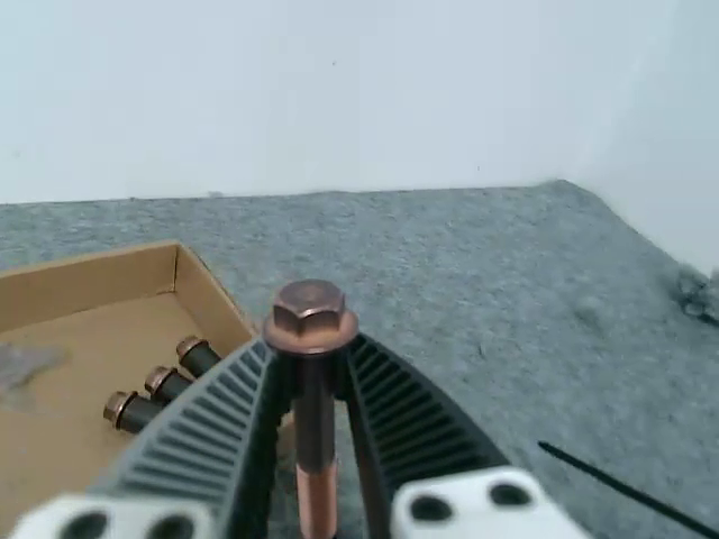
I need the actual distance from the surface at <23, 465> to the surface at <130, 166>, not the on-screen one. Answer: 10.1 inches.
I need the actual distance from the surface at <201, 281> to the surface at <447, 411>, not the on-screen one. Answer: 9.5 inches.
I need the actual distance from the surface at <480, 383> to the surface at <546, 126>, not the on-screen one. Answer: 14.8 inches.
I'd like the distance from the camera to the surface at <23, 465>. Answer: 8.8 inches.
Which is at less depth: the surface at <480, 383> or the surface at <130, 166>? Answer: The surface at <480, 383>.
Estimate how far from the lens the surface at <546, 126> is. Answer: 22.9 inches.
Please tell me the depth of the surface at <201, 281> as seen from the camera. Answer: 12.0 inches.
